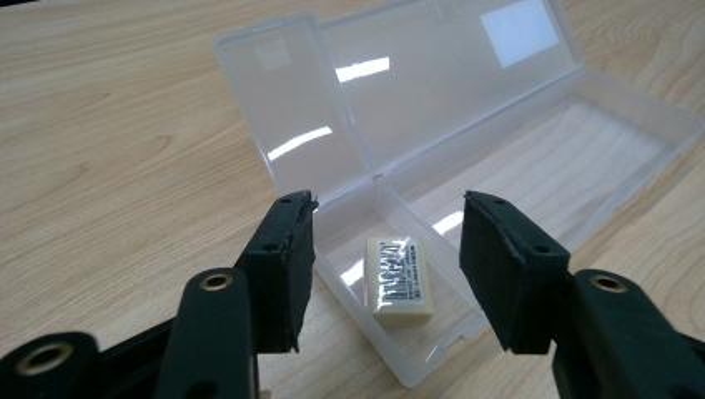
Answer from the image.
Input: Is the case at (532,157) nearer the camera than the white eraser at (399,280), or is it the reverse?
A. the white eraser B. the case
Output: A.
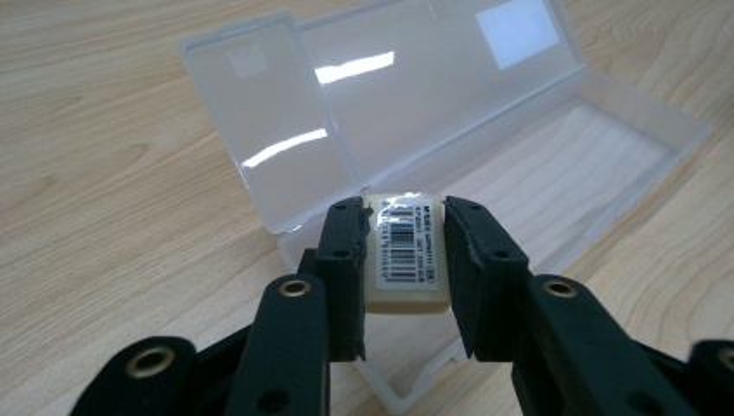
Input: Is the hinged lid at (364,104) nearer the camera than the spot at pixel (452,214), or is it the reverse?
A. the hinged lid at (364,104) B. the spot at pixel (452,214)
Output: B.
